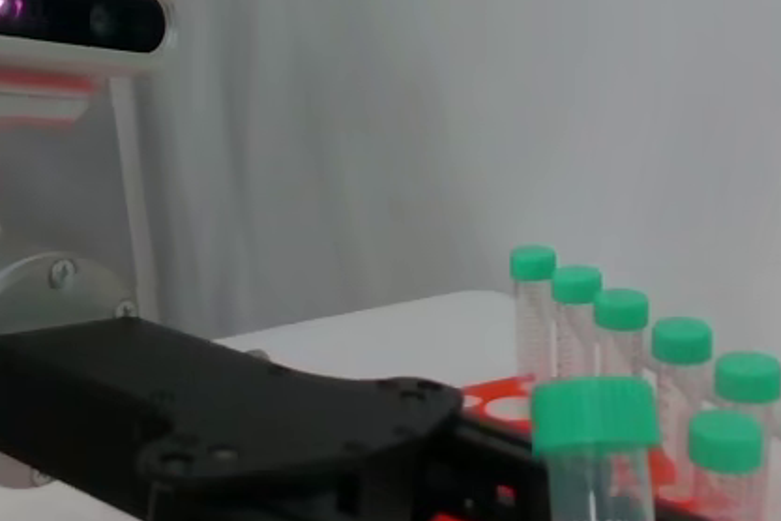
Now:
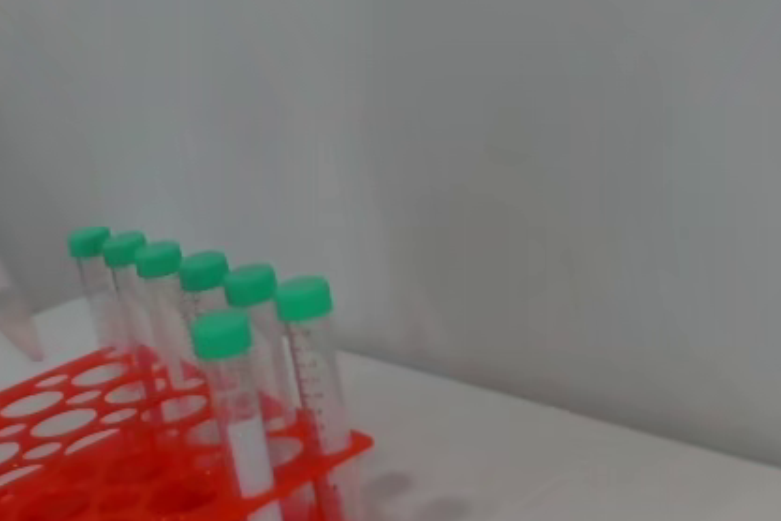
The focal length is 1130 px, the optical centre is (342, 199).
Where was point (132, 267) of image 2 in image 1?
[586, 307]
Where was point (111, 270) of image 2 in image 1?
[557, 302]
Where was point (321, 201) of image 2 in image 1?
out of view
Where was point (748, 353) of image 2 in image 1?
out of view
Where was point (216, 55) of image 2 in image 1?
[690, 74]
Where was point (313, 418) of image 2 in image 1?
out of view
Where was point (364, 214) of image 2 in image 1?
out of view
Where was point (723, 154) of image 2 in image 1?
out of view
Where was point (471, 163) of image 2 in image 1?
out of view
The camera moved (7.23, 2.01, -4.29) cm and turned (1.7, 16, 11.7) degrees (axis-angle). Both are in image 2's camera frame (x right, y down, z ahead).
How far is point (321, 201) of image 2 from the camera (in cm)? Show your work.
Match in image 1: out of view, so can't triangulate
Depth by eye: about 65.6 cm
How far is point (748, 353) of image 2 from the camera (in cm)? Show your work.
Match in image 1: out of view, so can't triangulate
Depth by eye: about 49.3 cm
